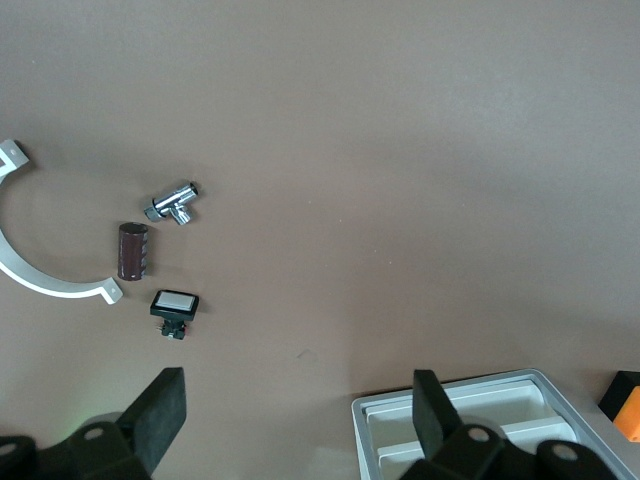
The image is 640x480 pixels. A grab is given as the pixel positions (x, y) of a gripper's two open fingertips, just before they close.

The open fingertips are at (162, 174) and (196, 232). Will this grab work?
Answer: Yes

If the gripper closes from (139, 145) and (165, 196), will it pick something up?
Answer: No

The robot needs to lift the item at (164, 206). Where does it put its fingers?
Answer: [[163, 182], [190, 228]]

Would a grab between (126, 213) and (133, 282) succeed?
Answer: Yes

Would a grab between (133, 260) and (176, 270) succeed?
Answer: No

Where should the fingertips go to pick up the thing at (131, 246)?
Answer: [[113, 246], [157, 252]]

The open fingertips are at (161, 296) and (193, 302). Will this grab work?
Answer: No

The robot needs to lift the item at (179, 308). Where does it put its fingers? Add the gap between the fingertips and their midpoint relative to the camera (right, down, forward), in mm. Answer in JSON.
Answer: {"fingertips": [[141, 299], [208, 316]], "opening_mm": 82, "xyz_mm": [-182, 79, 478]}

